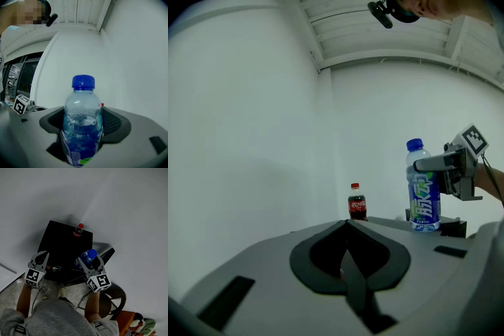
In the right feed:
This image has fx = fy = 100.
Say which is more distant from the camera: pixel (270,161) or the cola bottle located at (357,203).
pixel (270,161)
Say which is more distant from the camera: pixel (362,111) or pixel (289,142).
pixel (362,111)
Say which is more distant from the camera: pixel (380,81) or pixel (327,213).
pixel (380,81)
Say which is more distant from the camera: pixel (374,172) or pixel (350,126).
pixel (350,126)
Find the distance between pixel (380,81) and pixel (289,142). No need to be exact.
42 in
